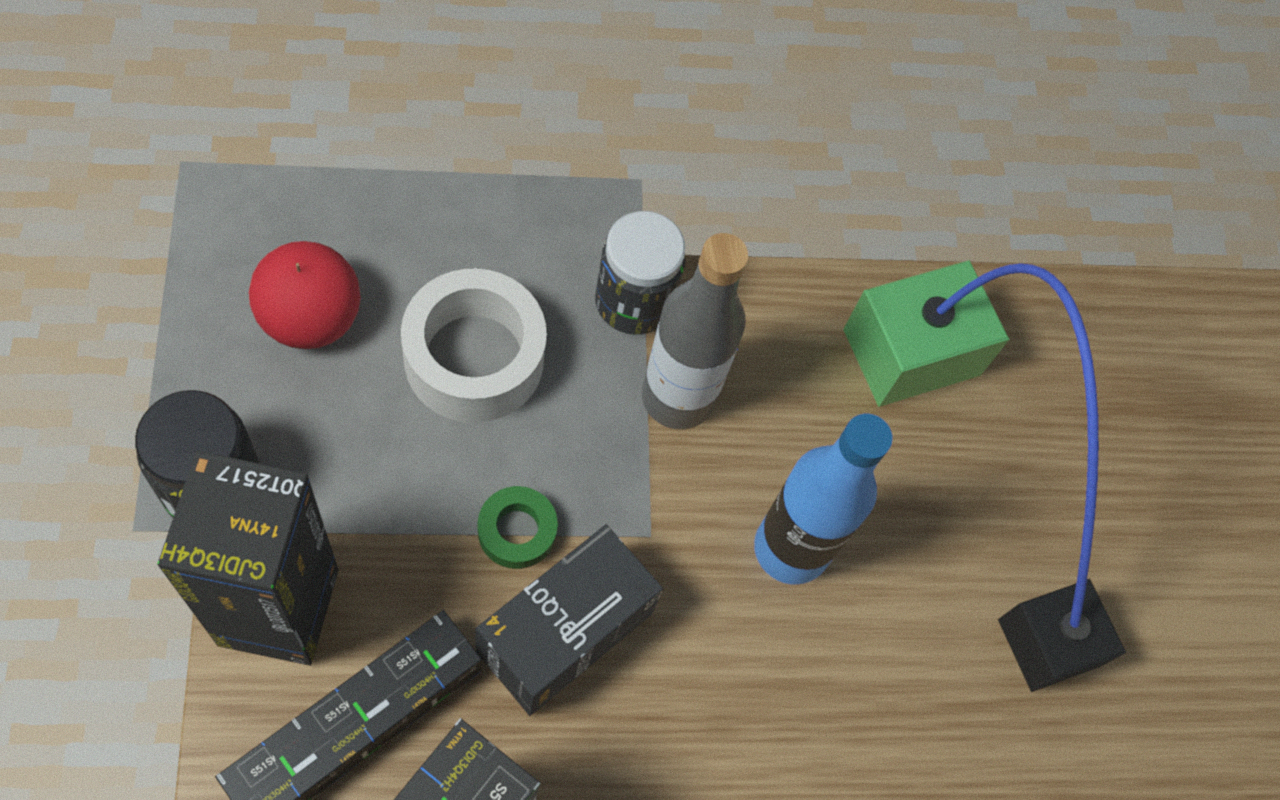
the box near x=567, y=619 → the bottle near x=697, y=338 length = 21.4 centimeters.
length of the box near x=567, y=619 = 12.7 centimeters.
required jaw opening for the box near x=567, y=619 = 7.3 centimeters.
